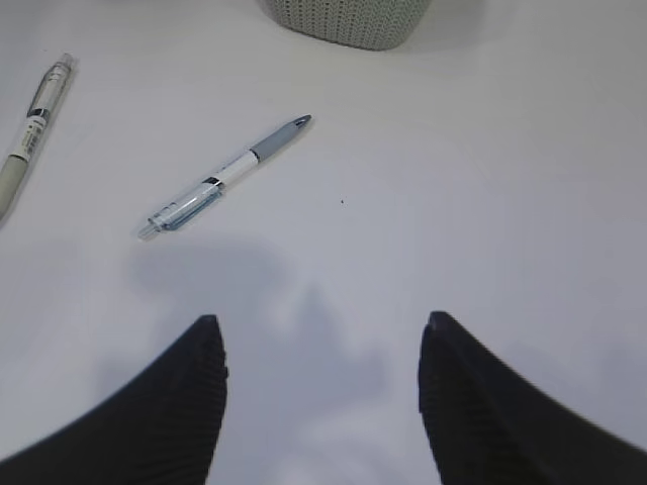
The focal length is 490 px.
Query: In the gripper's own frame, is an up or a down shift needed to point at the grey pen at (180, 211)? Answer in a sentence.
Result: In the end effector's frame, pointing straight at the grey pen at (180, 211) requires the gripper to move down.
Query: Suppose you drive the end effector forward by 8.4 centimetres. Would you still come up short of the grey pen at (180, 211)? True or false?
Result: True
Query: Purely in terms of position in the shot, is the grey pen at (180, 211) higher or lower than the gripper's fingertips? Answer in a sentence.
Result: The grey pen at (180, 211) is higher in the shot.
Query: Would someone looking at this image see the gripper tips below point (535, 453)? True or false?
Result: False.
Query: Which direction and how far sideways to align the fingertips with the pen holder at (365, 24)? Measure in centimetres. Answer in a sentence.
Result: I need to move sideways to line up with the pen holder, and the move is 4.1 centimetres to the right.
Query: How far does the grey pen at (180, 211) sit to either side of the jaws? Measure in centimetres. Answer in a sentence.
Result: The off-center distance of the grey pen at (180, 211) from the gripper centerline is 8.7 centimetres to the left.
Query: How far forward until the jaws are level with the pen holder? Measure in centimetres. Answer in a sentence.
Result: For the fingertips to be even with the pen holder, the arm must advance 30.6 centimetres.
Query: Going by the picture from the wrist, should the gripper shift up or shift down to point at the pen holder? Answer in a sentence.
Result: For the jaws to point directly at the pen holder, the camera frame direction is up.
